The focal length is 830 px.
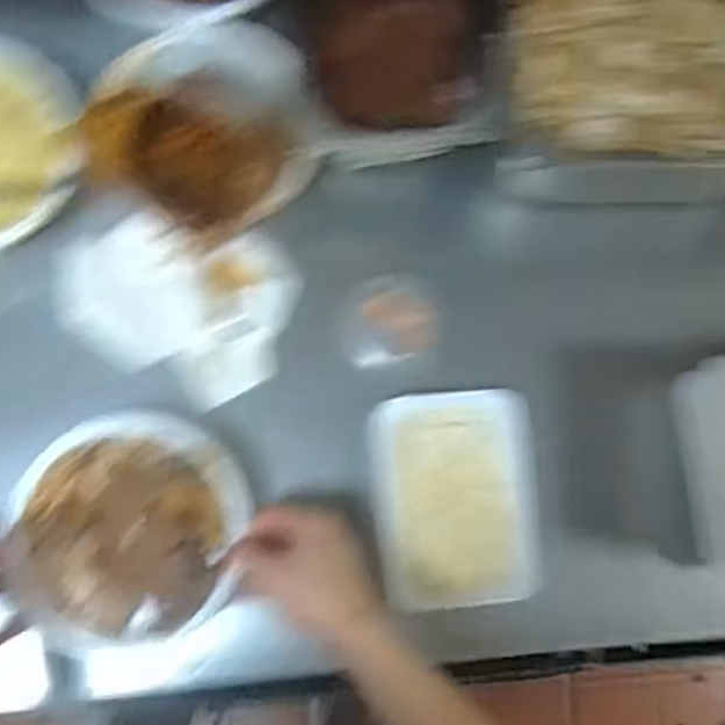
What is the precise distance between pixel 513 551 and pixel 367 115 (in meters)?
0.39

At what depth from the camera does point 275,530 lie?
58.2 centimetres

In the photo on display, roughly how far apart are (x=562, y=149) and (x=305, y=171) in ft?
0.67

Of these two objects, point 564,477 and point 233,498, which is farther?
point 564,477

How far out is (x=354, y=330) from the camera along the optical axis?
2.364 ft

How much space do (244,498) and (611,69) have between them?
434 millimetres

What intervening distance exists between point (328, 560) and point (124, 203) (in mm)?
331

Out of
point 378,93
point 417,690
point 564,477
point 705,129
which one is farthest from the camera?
point 564,477

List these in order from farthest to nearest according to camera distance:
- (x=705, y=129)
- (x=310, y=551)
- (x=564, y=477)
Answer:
(x=564, y=477) → (x=705, y=129) → (x=310, y=551)

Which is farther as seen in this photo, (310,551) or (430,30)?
(430,30)

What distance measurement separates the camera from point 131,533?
1.982 ft

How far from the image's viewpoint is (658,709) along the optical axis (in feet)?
4.52

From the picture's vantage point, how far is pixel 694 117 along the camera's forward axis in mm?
641

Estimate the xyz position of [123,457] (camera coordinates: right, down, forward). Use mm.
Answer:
(-177, 71, 619)

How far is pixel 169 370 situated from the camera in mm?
688

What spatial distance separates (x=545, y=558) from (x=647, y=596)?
0.11 meters

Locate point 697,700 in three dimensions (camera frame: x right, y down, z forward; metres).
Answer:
(0.577, 0.581, 1.391)

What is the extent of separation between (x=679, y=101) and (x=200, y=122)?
0.37 meters

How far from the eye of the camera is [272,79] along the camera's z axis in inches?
26.17

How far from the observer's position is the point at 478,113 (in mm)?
676

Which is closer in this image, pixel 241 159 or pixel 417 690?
pixel 417 690

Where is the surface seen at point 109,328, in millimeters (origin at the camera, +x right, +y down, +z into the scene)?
(-207, -27, 688)

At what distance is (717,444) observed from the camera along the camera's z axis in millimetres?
631
